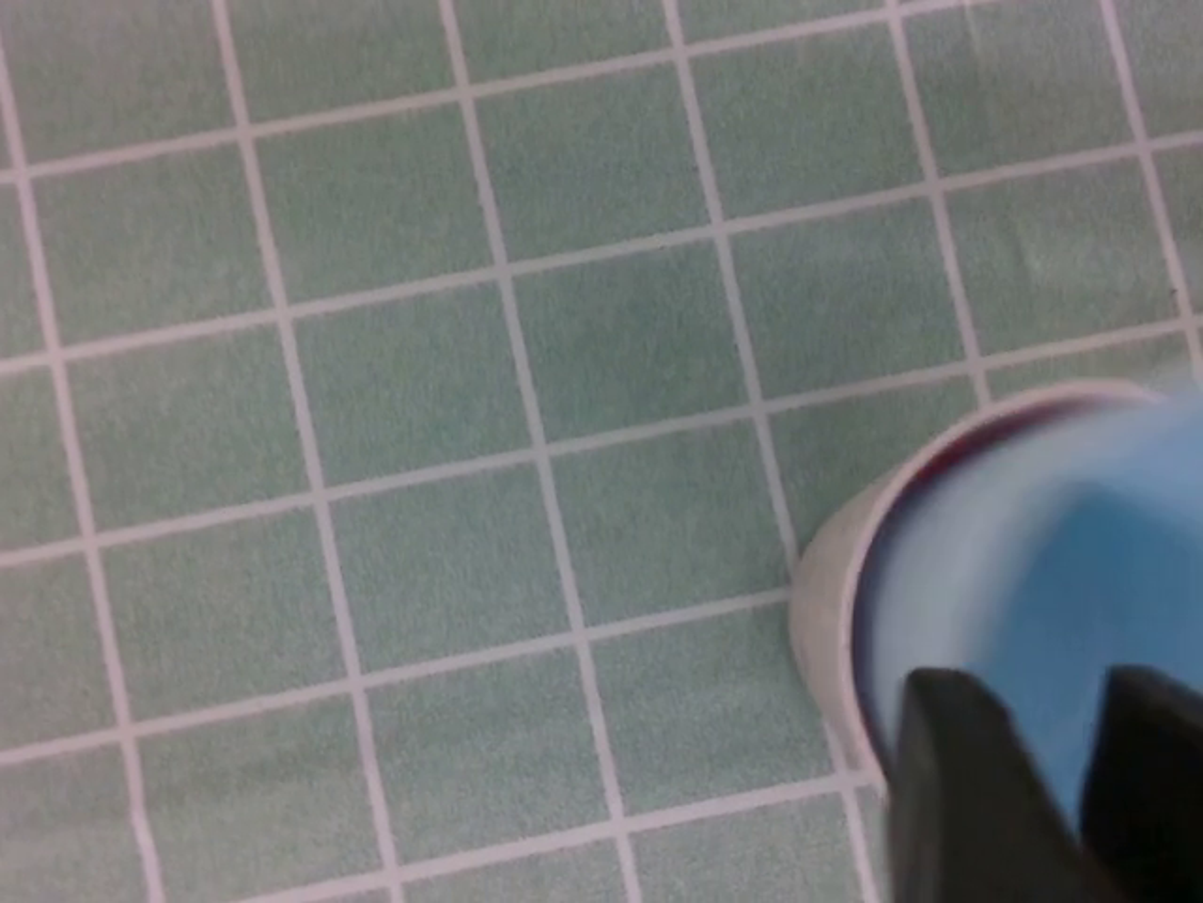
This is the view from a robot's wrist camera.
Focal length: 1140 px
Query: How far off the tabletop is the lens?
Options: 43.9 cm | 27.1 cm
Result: 27.1 cm
